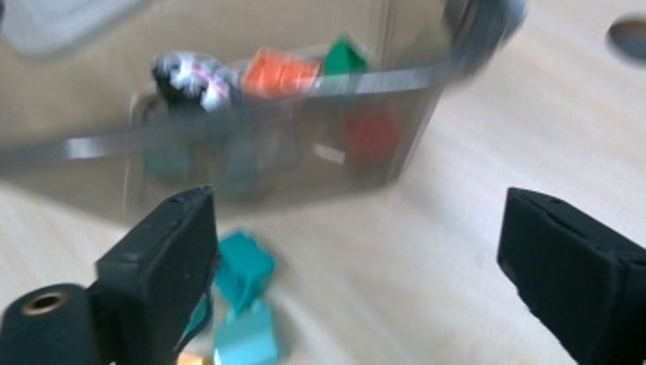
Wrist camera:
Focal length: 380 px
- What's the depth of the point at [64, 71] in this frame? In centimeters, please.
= 32.4
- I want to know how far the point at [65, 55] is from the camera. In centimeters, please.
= 32.9
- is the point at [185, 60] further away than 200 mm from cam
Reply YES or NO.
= YES
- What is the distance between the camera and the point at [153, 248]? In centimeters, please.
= 6.8
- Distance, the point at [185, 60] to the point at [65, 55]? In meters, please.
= 0.155
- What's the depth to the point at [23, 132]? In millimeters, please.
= 302
